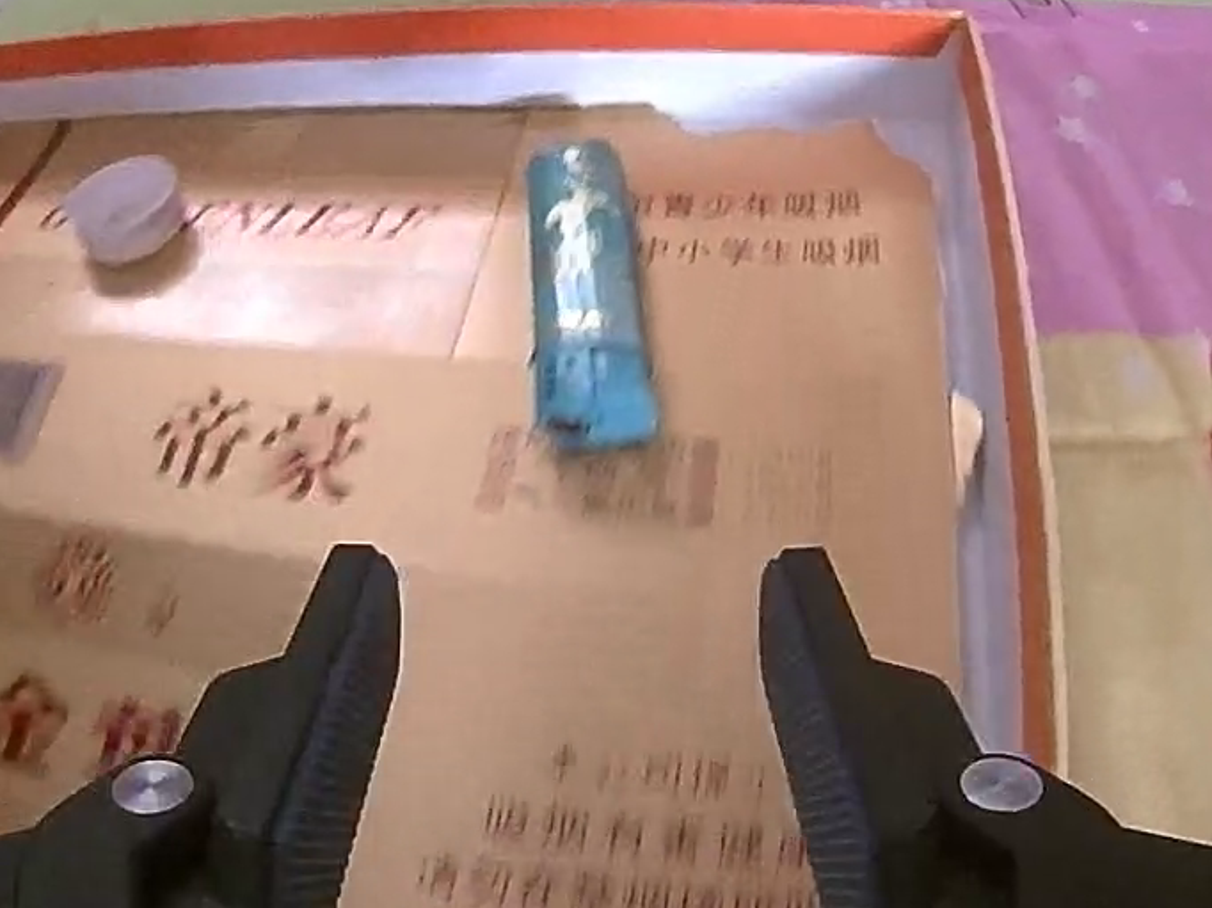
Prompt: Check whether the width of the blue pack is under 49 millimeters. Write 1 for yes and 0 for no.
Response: 1

